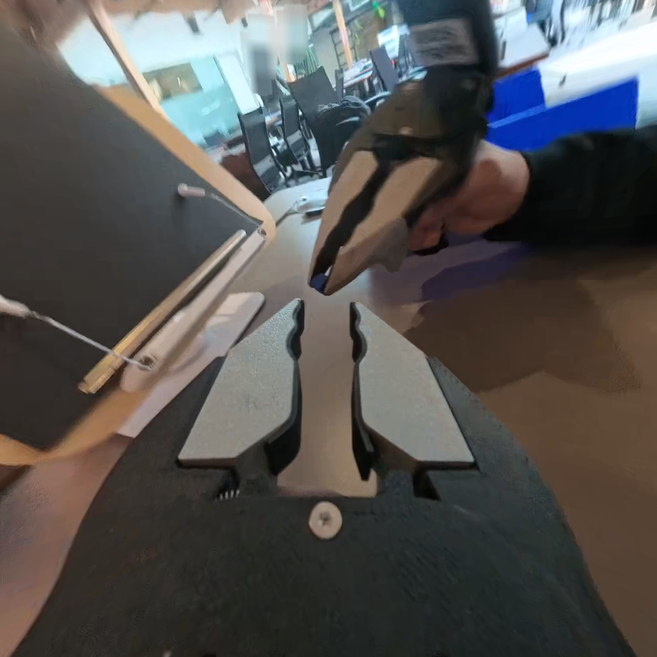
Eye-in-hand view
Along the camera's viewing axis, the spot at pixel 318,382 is 25 cm out.
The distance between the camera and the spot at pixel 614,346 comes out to 18 cm.
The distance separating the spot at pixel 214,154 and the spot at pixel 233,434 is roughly 404 cm.
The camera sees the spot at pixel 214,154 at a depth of 326 cm.
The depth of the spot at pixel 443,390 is 8 cm.
